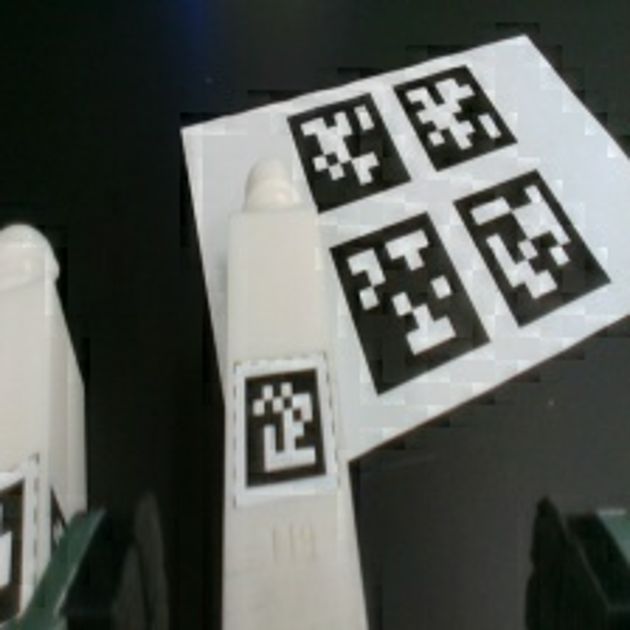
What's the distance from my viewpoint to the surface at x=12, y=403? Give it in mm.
116
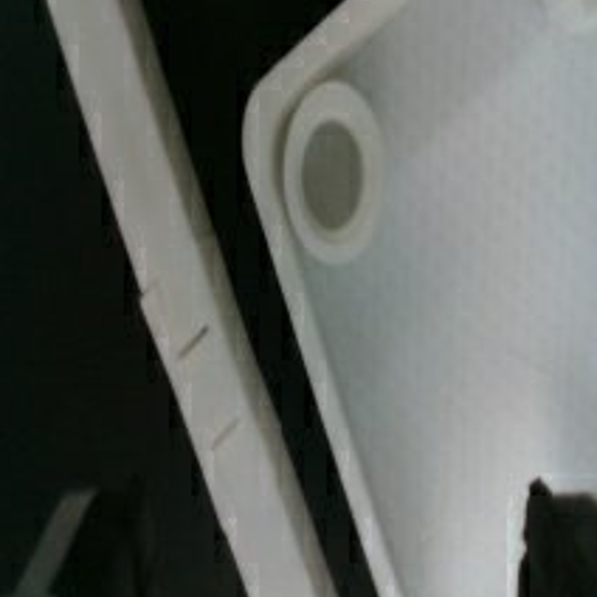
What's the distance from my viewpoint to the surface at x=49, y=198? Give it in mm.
160
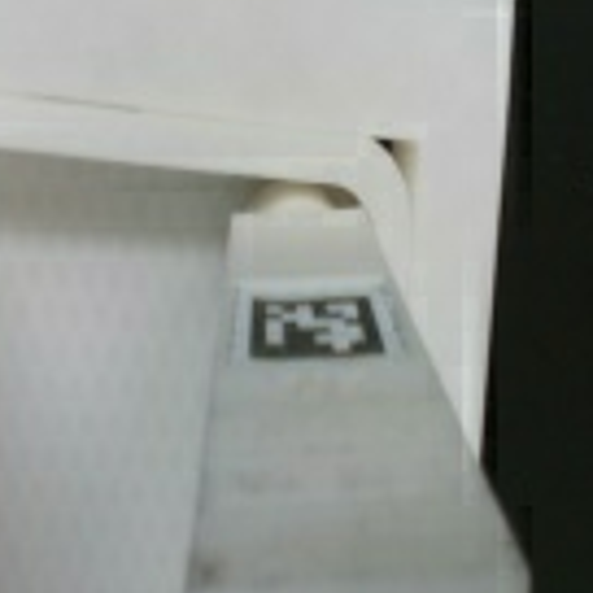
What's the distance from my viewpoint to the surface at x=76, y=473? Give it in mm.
193
